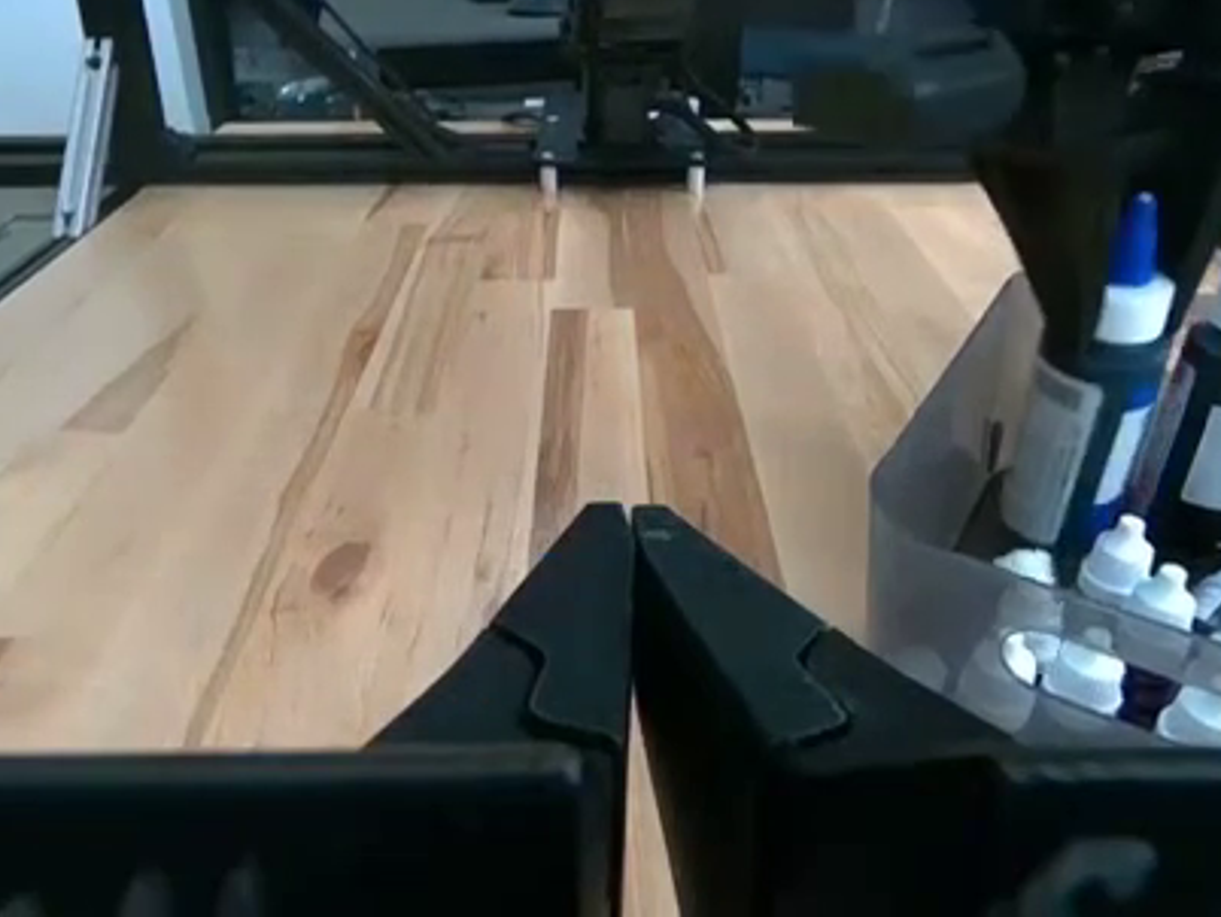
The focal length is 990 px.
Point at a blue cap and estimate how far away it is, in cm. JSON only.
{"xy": [1137, 247], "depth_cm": 27.3}
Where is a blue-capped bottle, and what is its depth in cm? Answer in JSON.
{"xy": [1094, 387], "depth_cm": 28.7}
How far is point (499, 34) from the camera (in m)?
0.979
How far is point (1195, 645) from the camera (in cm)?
22.9
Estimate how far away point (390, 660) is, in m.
0.309
